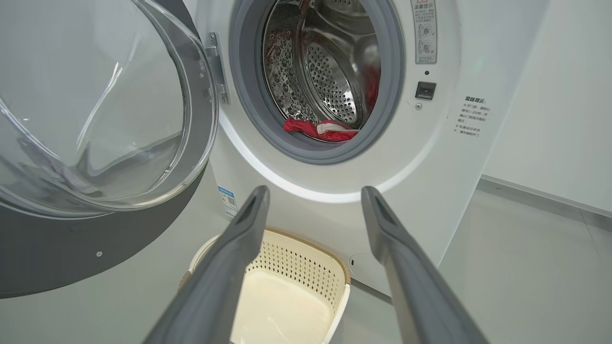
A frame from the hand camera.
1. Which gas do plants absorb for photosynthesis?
Carbon dioxide
2. From where this photo was taken, how far away is the steel drum at [326, 80]? A rough figure will do.
roughly 0.74 m
3. How much distance separates the camera from the spot at pixel [247, 293]? A rough figure will do.
roughly 0.53 m
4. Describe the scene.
A white front-loading machine stands open on a pale floor, with a bit of red and white fabric at the drum opening. A cream-coloured basket with small holes sits on the floor in front of it. Two grey gripper fingers reach in from the bottom of the view.
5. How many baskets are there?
One
6. Tell me how far it is between the steel drum at [326, 80] and the spot at pixel [345, 53]. A rough figure will do.
roughly 0.10 m
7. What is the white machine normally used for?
Washing clothes
8. Can you see whether the spot at pixel [523, 185] or the spot at pixel [403, 203] is farther from the camera?
the spot at pixel [523, 185]
